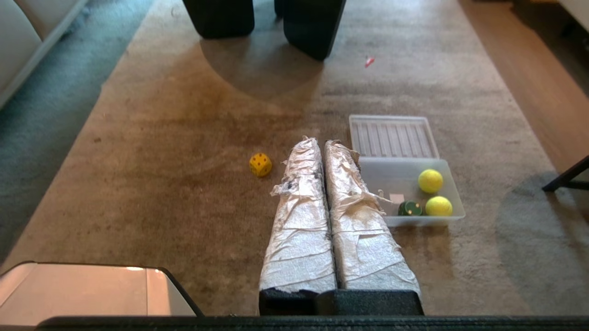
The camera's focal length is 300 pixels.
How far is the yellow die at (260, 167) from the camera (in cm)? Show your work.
True size ≈ 7.0 cm
Endpoints: (257, 152), (263, 176)
Size in the image = sqrt((263 - 257)^2 + (176 - 152)^2) = 25 px
Depth = focal length * true size / size in the image = 300 * 7.0 / 25 = 84.0 cm
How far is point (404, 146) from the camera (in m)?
0.948
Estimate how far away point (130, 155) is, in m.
0.911
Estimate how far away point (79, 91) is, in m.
1.065
